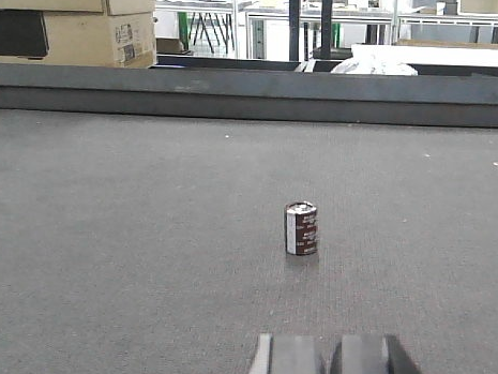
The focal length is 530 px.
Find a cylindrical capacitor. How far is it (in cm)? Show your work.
Location: (301, 227)
Opposite edges: (301, 202), (301, 255)
Size in the image = 255 - 202 = 53 px
Physical size ~ 4.8 cm
Depth = focal length * physical size / size in the image = 530 * 4.8 / 53 = 48.0 cm
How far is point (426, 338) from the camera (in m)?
0.373
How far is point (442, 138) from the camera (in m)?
0.840
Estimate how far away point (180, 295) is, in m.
0.416
